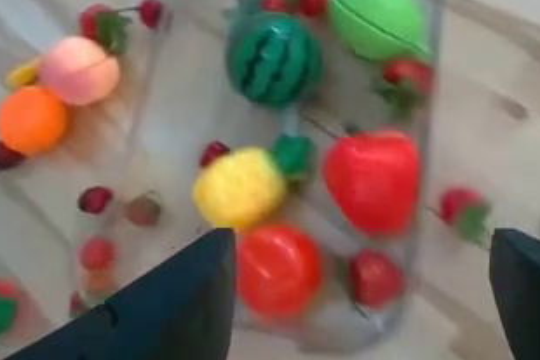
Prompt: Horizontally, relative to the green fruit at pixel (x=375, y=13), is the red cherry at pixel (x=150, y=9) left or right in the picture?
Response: Left

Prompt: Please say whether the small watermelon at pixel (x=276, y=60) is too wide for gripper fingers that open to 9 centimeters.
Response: No

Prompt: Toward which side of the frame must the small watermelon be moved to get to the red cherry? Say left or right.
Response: Left

